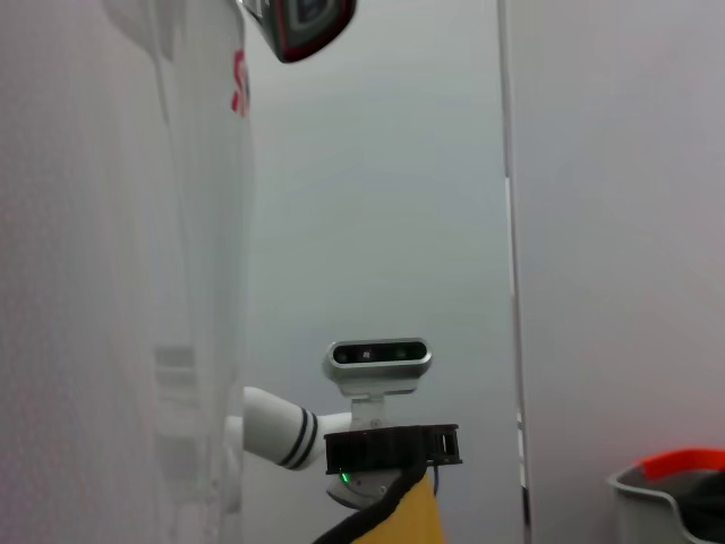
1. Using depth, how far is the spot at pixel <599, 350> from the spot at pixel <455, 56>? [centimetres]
That's roughly 40.7 cm.
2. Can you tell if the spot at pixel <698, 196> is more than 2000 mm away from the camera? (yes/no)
No
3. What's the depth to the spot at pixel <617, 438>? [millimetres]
It's 833 mm away.
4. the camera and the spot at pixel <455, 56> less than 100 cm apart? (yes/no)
Yes
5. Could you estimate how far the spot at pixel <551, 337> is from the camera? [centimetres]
It's 84.4 cm away.
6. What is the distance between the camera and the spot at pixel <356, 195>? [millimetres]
It's roughly 871 mm from the lens.
